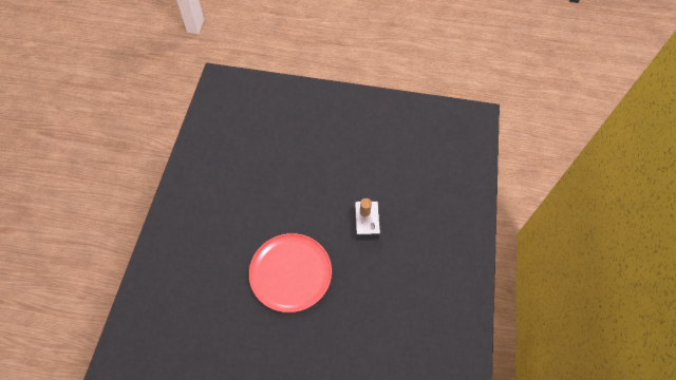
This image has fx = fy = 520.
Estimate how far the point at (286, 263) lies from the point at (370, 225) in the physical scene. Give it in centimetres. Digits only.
18.0

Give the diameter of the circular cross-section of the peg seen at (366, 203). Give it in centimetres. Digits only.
2.2

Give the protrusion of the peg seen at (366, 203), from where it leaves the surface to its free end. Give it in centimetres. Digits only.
3.7

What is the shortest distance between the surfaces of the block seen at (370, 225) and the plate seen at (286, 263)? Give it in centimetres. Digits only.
6.7

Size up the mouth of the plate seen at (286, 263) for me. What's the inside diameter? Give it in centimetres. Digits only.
15.3

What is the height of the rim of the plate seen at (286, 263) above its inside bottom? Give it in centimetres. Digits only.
0.9

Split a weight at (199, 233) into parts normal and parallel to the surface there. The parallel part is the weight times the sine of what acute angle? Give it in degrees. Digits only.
0

